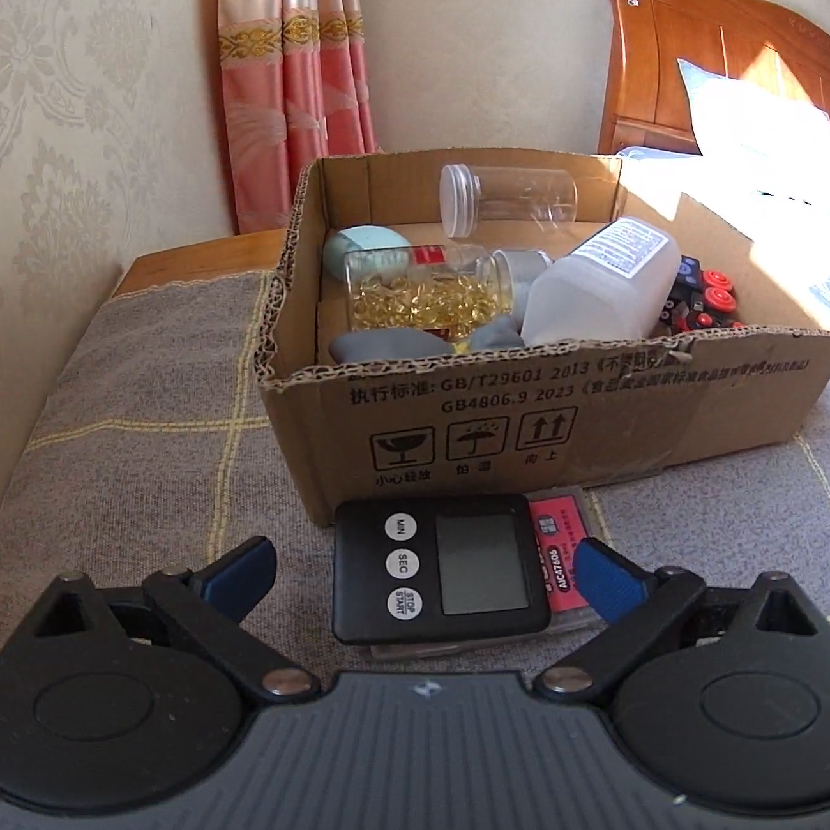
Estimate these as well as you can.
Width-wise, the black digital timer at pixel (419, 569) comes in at 2.7 inches.
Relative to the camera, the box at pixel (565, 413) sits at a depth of 6.1 inches.
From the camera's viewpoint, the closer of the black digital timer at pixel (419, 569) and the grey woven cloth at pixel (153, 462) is the black digital timer.
